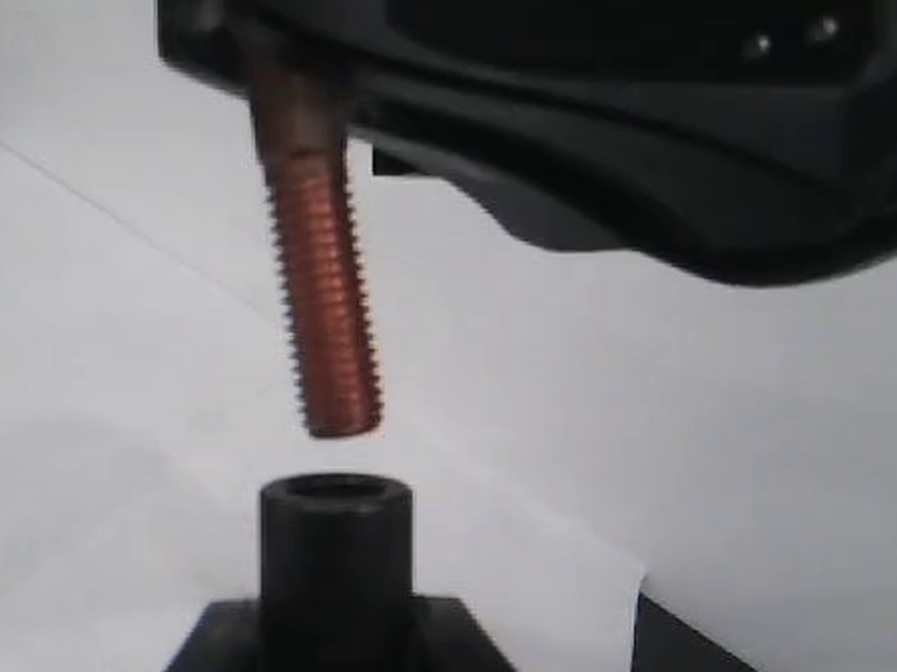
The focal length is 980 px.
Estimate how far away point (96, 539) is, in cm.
46.4
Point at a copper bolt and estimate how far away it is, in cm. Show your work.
Location: (301, 130)
Opposite edges: (290, 69), (351, 435)
Size in pixels = √((351 - 290)² + (435 - 69)²) = 371 px
True size ≈ 4.1 cm
Distance = focal length · true size / size in pixels = 980 · 4.1 / 371 = 10.8 cm
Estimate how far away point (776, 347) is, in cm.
55.4
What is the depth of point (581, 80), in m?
0.102
